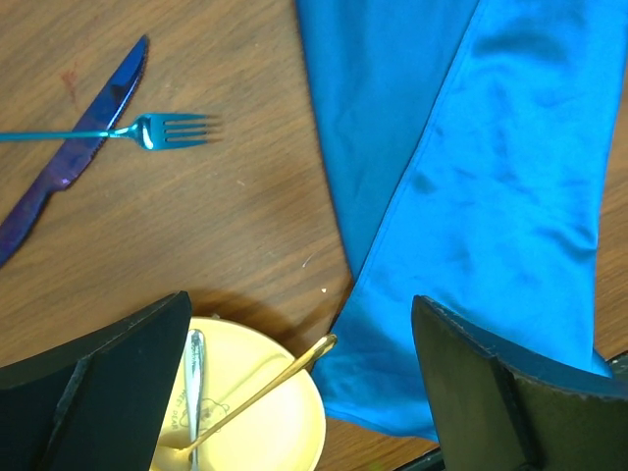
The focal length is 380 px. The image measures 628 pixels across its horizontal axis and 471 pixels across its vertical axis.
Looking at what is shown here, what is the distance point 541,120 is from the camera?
0.277 metres

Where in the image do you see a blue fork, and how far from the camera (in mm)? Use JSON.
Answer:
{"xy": [162, 130], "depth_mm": 256}

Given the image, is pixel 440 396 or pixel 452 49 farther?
pixel 452 49

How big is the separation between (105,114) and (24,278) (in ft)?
0.453

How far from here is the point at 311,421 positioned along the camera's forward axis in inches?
12.19

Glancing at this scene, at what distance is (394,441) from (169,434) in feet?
0.649

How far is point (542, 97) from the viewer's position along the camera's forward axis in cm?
27.2

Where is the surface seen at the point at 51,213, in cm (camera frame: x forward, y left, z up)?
(26.8, 19.1, 1.8)

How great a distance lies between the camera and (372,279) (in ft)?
0.982

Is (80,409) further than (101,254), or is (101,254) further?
(101,254)

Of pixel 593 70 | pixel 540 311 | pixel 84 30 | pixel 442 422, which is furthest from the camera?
pixel 540 311

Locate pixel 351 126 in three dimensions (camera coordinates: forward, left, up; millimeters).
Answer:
(266, -22, 78)

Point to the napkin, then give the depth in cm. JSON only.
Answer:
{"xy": [491, 177], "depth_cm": 28.6}

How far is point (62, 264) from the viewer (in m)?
0.279

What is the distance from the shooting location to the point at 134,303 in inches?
11.50

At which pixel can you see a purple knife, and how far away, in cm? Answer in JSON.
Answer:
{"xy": [69, 167], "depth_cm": 26.0}

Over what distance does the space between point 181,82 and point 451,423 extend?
25.0cm

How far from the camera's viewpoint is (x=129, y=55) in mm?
244

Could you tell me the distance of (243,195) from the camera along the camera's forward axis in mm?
277

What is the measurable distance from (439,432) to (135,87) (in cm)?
26.1
